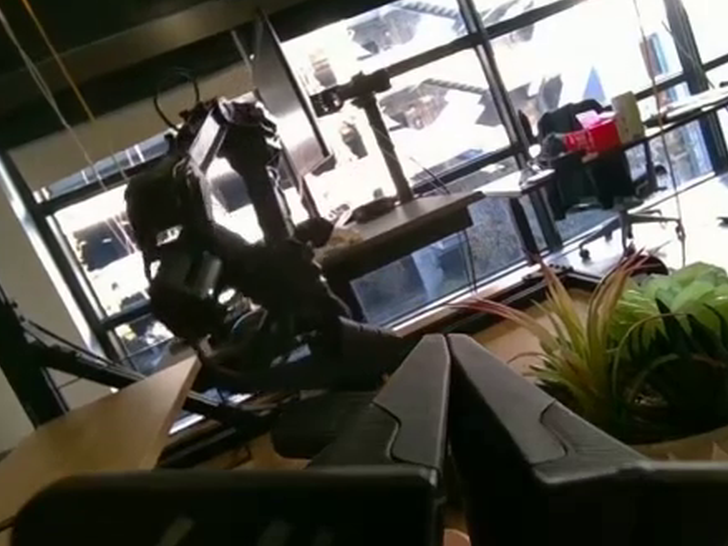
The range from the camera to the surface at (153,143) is 352 cm.
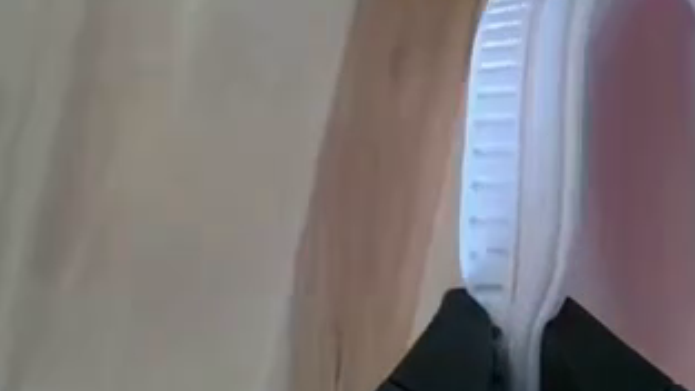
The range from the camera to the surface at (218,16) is 22 cm.
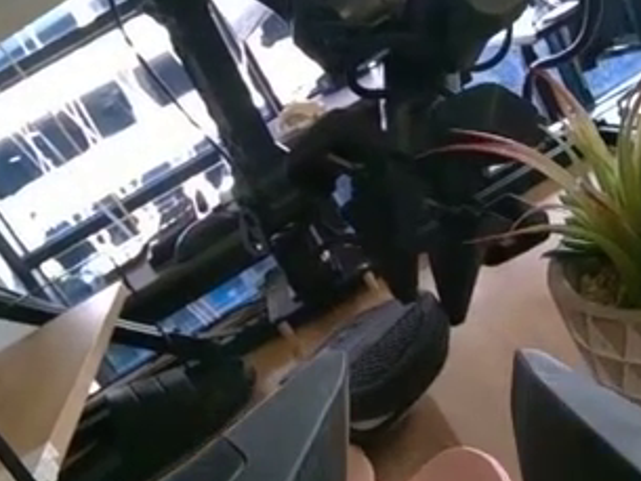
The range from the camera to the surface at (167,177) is 362 cm.
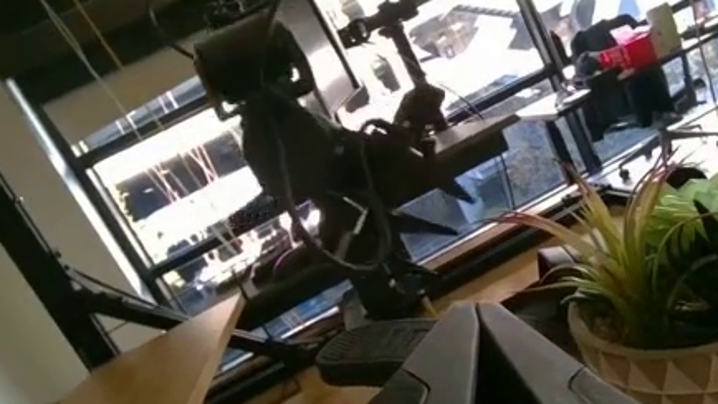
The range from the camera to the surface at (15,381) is 323 cm.
